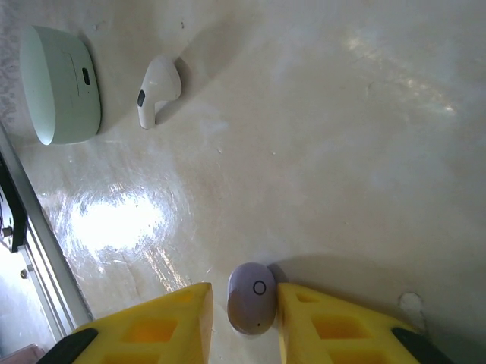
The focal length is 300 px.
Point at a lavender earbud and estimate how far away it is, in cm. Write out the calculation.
Pixel: (252, 296)
Edges: (252, 262), (252, 335)
Size in pixels = 335 - 262 = 73 px
Physical size ≈ 2.2 cm
Distance = focal length × physical size / size in pixels = 300 × 2.2 / 73 = 9.0 cm
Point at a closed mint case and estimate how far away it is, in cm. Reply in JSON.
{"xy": [61, 83], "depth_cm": 14.0}
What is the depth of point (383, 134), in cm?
6.9
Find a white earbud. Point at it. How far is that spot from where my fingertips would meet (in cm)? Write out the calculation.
Where the fingertips would meet: pixel (245, 297), depth ≈ 9.3 cm
White earbud: pixel (158, 86), depth ≈ 10.5 cm
Ahead = object depth - fingertip depth = 10.5 - 9.3 = 1.2 cm
Right of the fingertips ≈ -3.1 cm
Down from the fingertips ≈ -7.0 cm
Straight-line distance = √(ahead² + right² + down²) = √(1.2² + (-3.1)² + (-7.0)²) = 7.7 cm
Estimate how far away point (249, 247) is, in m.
0.103
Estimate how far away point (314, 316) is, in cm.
7.0
